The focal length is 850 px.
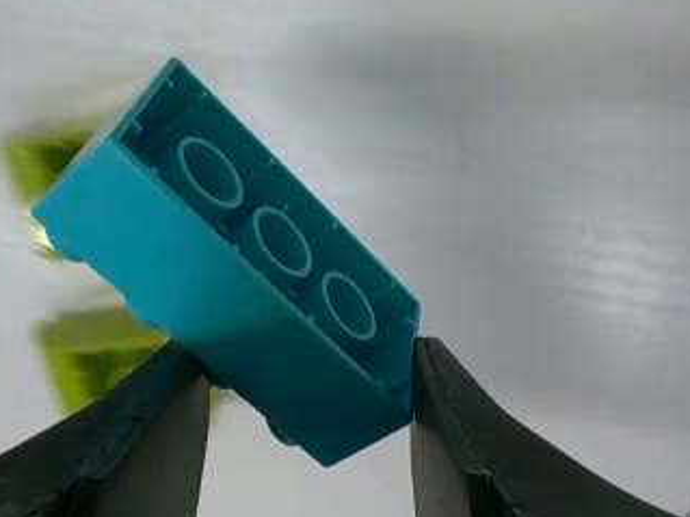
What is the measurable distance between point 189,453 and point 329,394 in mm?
22

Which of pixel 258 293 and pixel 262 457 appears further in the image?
pixel 262 457

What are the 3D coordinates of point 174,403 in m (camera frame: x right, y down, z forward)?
(-0.022, 0.019, 0.111)

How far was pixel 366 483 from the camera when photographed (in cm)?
25.7

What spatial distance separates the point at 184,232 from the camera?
0.372 ft

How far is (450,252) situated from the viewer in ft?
0.731

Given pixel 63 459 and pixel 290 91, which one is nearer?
pixel 63 459

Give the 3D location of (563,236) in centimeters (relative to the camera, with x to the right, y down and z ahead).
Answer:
(5.6, -0.6, 21.7)

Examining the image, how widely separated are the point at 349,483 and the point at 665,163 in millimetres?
130

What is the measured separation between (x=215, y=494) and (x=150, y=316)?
158 millimetres

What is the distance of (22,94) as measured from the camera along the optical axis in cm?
22.0

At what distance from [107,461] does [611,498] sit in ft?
0.165

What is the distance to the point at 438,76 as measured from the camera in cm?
20.5

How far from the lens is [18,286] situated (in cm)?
24.4

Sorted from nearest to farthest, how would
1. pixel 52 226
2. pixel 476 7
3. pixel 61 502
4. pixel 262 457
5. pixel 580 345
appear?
pixel 61 502 → pixel 52 226 → pixel 476 7 → pixel 580 345 → pixel 262 457

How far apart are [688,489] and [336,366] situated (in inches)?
6.47

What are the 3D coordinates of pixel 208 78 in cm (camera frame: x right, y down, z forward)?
(-3.4, -4.5, 21.2)

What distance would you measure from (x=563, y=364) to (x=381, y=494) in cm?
6.9

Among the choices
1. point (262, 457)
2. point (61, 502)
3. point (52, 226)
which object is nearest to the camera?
point (61, 502)

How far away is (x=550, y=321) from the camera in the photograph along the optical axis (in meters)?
0.228

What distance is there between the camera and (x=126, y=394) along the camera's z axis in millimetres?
110

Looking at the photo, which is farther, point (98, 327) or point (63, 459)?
point (98, 327)

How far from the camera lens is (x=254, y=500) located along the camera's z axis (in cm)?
26.5
